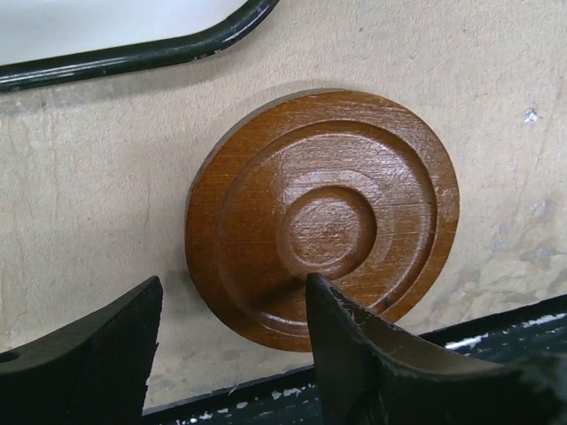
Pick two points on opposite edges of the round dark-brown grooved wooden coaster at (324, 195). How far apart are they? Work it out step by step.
Physical size ≈ 11.0 cm
Edges: (188, 261), (453, 169)
Size in the image = √((453 − 188)² + (261 − 169)²) = 281 px
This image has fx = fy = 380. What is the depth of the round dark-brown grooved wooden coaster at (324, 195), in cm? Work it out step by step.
Depth = focal length × physical size ÷ size in the image = 380 × 11.0 ÷ 281 = 14.9 cm
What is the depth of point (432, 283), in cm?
16.5
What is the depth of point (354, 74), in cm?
13.9
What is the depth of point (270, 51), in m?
0.13
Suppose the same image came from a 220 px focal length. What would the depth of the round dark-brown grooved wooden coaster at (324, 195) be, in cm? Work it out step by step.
Depth = focal length × physical size ÷ size in the image = 220 × 11.0 ÷ 281 = 8.6 cm
